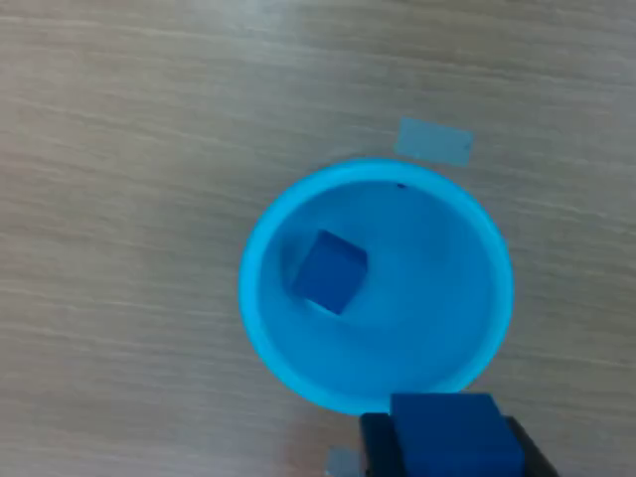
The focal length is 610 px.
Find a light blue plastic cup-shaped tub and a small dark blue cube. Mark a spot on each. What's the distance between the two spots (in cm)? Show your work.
Light blue plastic cup-shaped tub: pixel (422, 327), depth ~ 27.9 cm
Small dark blue cube: pixel (332, 272), depth ~ 26.4 cm
Gap in the image plane ~ 4.9 cm
Depth gap = 27.9 - 26.4 = 1.5 cm
Total distance = sqrt(gap in the image plane**2 + depth gap**2) = sqrt(4.9**2 + 1.5**2) = 5.1 cm
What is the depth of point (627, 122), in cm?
27.1
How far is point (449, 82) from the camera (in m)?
0.271
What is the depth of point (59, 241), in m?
0.304
